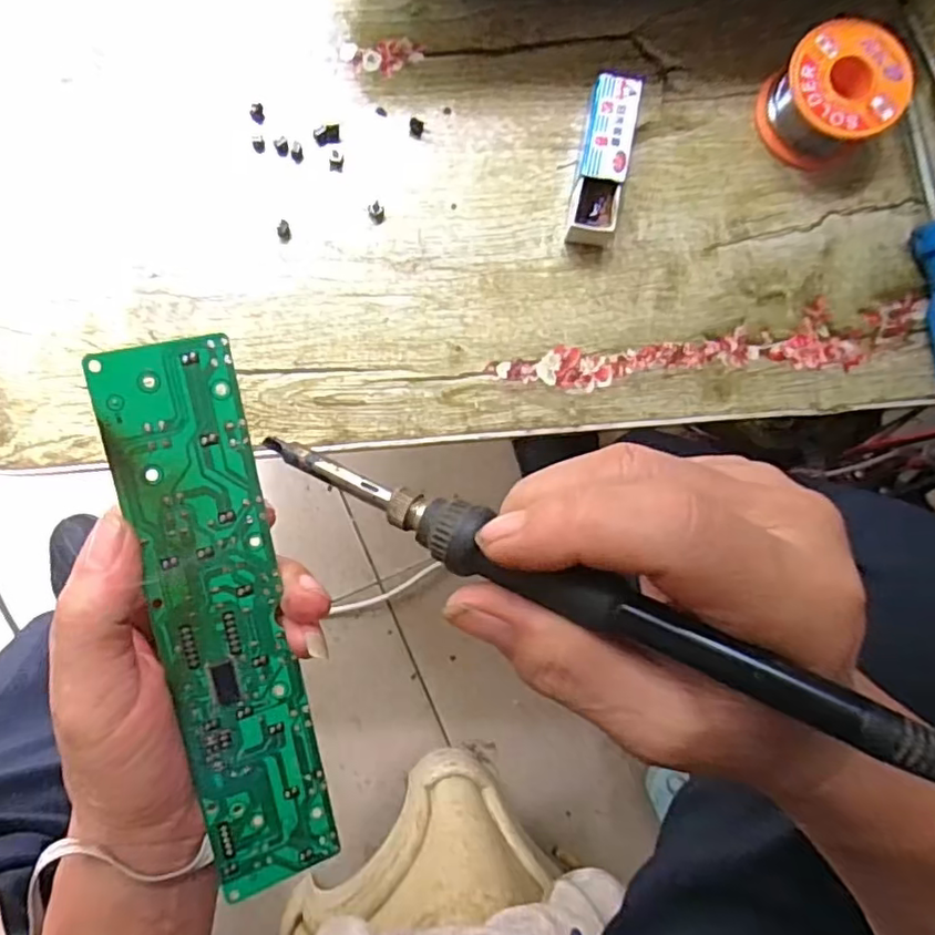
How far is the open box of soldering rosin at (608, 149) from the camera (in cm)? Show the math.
Edges: (622, 74), (587, 248)
Real size ≈ 8.3 cm
Apparent size = √((622 − 587)² + (248 − 74)²) = 177 px
Focal length ≈ 660 px
Distance from the camera = focal length × real size ÷ apparent size = 660 × 8.3 ÷ 177 = 30.9 cm
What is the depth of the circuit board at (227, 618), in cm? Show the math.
Edges: (152, 344), (288, 879)
Real size ≈ 19.9 cm
Apparent size = √((288 − 152)² + (879 − 344)²) = 552 px
Distance from the camera = focal length × real size ÷ apparent size = 660 × 19.9 ÷ 552 = 23.8 cm
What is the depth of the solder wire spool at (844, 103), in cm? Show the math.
Edges: (757, 131), (904, 46)
Real size ≈ 7.9 cm
Apparent size = √((904 − 757)² + (131 − 46)²) = 170 px
Distance from the camera = focal length × real size ÷ apparent size = 660 × 7.9 ÷ 170 = 30.7 cm
